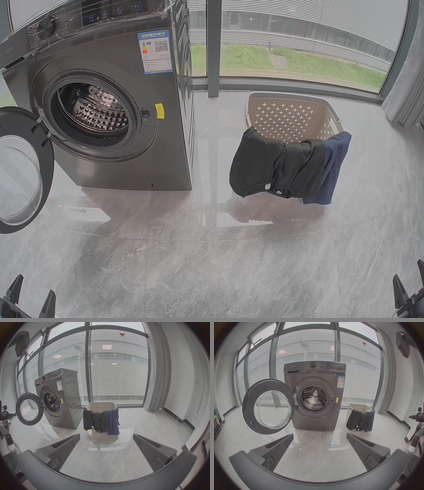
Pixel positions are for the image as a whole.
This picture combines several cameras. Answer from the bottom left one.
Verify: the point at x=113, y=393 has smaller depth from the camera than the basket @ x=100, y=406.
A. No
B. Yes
A
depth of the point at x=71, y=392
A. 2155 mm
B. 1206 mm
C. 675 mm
C
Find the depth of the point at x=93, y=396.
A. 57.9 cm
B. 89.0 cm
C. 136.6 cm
C
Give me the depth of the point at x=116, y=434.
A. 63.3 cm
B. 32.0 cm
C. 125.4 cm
A
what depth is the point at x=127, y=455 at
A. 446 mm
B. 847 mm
A
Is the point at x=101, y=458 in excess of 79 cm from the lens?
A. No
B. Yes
A
